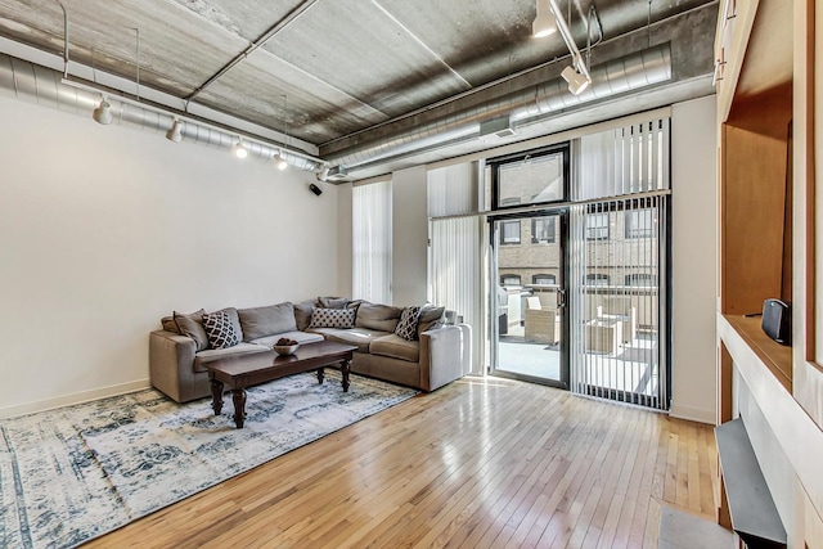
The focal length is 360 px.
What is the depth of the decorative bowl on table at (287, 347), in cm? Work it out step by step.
Edges: (273, 346), (298, 346)
Real span ~ 26.6 cm
Span in the image = 298 - 273 = 25 px
Distance = focal length * real span / span in the image = 360 * 26.6 / 25 = 383.0 cm
